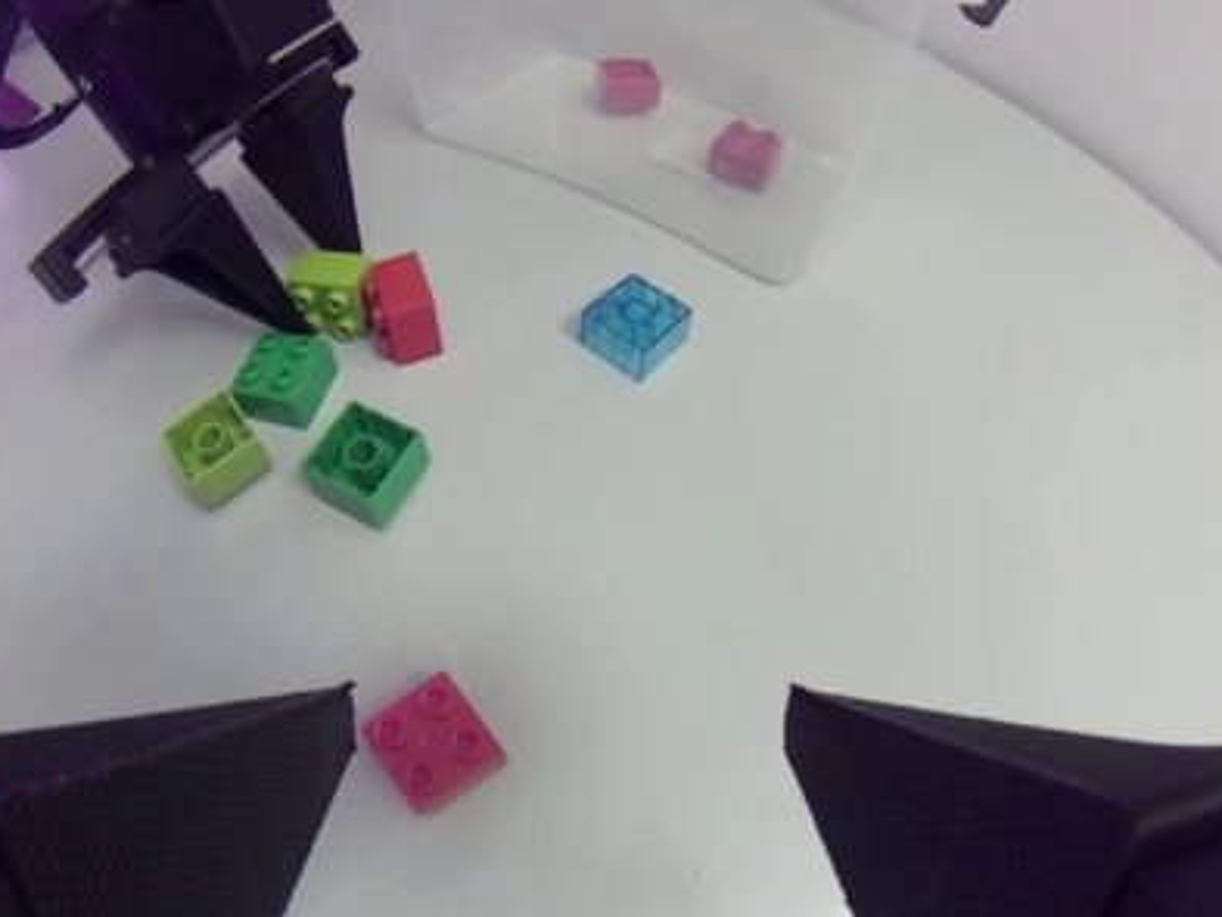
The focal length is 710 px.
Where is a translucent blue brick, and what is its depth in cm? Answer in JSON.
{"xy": [638, 315], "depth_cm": 26.6}
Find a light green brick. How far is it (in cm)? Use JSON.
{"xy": [216, 449], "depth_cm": 23.3}
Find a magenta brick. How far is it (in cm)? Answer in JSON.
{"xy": [430, 741], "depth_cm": 19.3}
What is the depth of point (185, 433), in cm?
23.8
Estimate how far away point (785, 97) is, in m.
0.215
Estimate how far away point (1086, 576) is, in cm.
24.3
